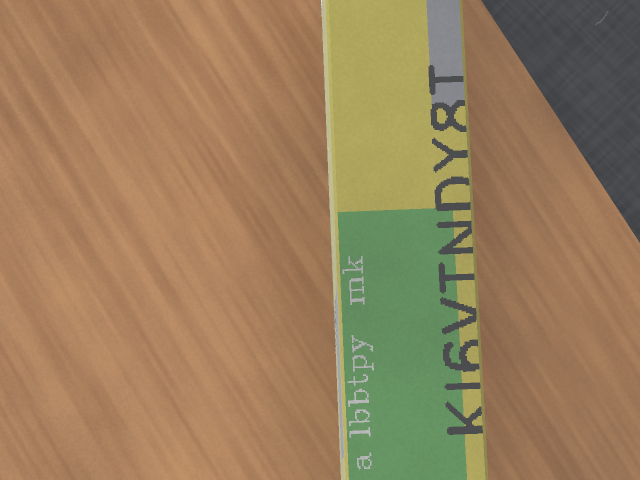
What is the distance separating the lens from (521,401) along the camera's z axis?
0.477 metres

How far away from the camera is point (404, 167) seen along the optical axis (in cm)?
39.4

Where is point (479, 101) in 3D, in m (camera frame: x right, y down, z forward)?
(0.049, -0.043, 0.491)

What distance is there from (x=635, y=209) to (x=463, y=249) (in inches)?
4.51

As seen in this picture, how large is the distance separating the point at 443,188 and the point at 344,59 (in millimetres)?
41

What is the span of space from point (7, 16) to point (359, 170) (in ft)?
0.511

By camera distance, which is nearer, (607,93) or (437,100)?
(437,100)

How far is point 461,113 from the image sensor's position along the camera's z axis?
39.6 centimetres

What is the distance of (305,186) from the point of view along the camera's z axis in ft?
1.597

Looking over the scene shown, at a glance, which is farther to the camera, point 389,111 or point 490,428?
point 490,428

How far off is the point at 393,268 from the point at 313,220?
98 millimetres

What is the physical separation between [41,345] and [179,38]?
10.4 cm

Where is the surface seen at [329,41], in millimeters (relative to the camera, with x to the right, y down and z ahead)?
(2, -50, 399)

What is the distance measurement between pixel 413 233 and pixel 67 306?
136 mm

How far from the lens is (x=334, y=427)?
0.476 m

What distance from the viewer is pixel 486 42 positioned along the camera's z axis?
493mm

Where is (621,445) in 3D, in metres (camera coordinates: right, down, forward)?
(0.090, 0.061, 0.475)

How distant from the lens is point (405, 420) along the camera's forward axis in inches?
15.17

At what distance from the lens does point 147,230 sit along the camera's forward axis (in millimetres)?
485

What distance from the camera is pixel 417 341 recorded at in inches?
15.28
